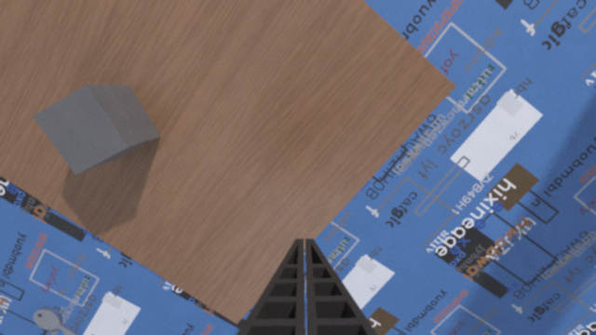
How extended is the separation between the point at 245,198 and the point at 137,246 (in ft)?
0.328

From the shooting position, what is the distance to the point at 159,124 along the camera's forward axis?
0.200 meters

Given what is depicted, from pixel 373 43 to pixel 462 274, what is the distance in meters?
0.196

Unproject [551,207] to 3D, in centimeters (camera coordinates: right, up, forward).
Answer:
(19.4, -3.1, 21.3)

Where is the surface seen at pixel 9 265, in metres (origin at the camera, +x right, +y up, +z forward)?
(-0.245, -0.084, 0.238)

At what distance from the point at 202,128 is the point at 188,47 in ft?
0.177

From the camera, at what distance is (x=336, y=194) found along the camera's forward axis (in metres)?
0.212

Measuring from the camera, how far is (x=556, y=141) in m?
0.199

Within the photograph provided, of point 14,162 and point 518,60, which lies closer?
point 518,60

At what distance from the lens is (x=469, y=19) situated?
0.586 feet

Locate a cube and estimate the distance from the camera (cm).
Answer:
[97,126], 16.1 cm

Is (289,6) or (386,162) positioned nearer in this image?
(289,6)

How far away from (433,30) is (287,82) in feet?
0.329

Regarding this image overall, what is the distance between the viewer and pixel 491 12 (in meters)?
0.177

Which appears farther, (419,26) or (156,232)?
(156,232)

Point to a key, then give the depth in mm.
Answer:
[51,320], 249 mm

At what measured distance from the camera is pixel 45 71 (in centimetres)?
19.1

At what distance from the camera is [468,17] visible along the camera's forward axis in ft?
0.585

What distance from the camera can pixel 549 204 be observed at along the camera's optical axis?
0.697 feet
